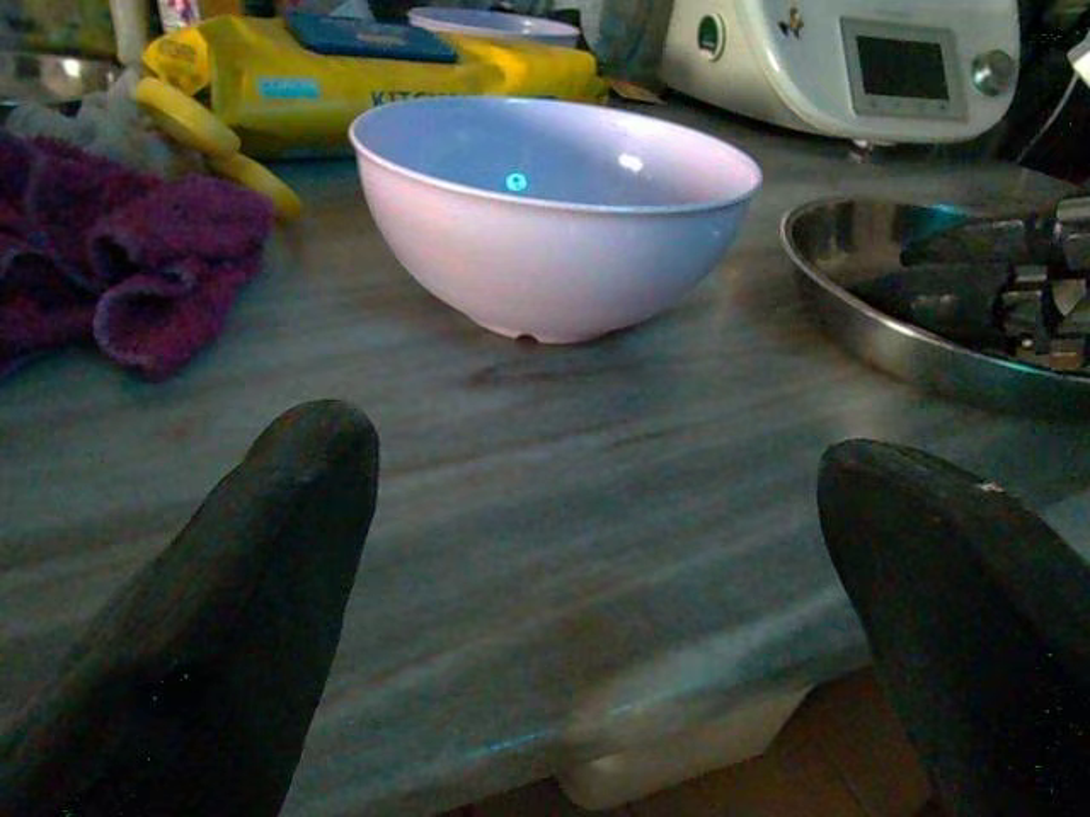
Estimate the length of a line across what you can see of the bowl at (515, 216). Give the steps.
Actual size ≈ 11.3 cm
Edge pixels: (364, 195), (727, 246)
Size in the image = √((727 − 364)² + (246 − 195)²) = 367 px
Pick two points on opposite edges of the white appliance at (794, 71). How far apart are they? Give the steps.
Actual size ≈ 30.8 cm
Edge pixels: (661, 71), (1015, 71)
Size in the image = 1015 − 661 = 354 px
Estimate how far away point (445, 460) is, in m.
0.185
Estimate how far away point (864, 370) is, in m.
0.251
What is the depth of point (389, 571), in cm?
15.3
